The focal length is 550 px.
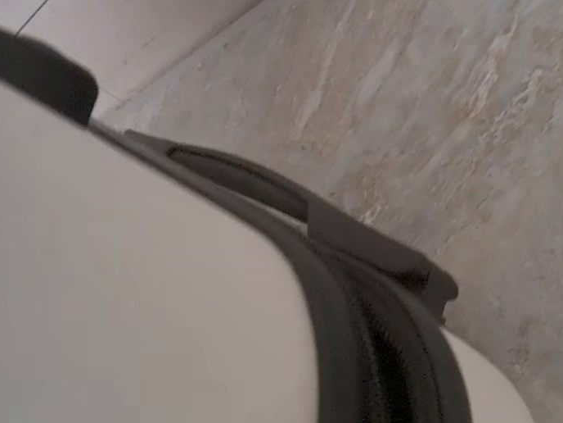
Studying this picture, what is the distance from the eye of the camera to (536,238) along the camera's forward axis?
0.211 m

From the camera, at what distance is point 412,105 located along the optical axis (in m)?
0.285

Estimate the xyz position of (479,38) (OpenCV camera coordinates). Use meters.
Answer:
(0.093, -0.073, 0.267)

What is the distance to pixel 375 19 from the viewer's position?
32.6cm

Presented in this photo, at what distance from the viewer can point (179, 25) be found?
1.584 feet

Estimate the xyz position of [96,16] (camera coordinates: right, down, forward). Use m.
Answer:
(-0.128, -0.125, 0.493)

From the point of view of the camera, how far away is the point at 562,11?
0.239 meters

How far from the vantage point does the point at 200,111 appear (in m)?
0.431

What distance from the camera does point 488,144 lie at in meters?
0.243

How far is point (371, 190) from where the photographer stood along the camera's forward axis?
0.945 feet

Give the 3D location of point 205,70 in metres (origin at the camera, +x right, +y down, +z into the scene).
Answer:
(-0.048, -0.086, 0.444)

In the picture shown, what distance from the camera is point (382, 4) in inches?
12.81

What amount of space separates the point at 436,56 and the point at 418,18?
2.7cm
